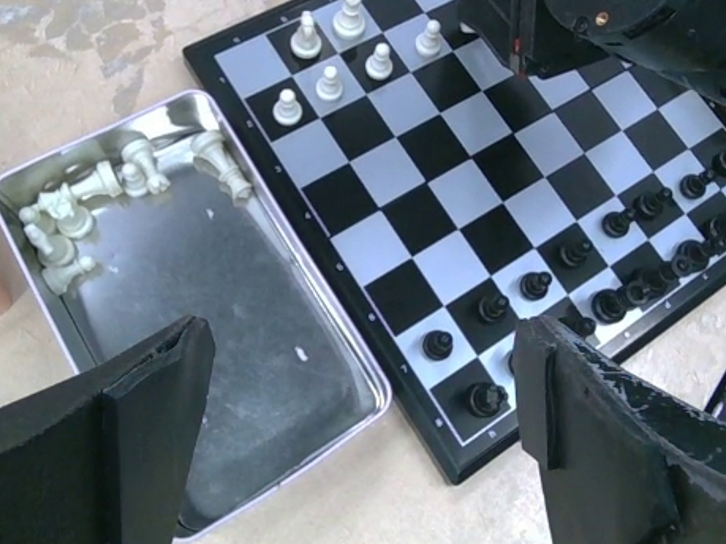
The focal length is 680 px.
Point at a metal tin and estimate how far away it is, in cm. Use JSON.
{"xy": [198, 256], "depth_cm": 36.6}
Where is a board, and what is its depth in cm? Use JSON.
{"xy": [464, 166], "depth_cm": 39.4}
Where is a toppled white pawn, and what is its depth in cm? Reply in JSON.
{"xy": [64, 274], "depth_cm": 34.0}
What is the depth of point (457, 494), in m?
0.349
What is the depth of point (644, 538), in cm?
7.8
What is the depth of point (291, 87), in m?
0.394
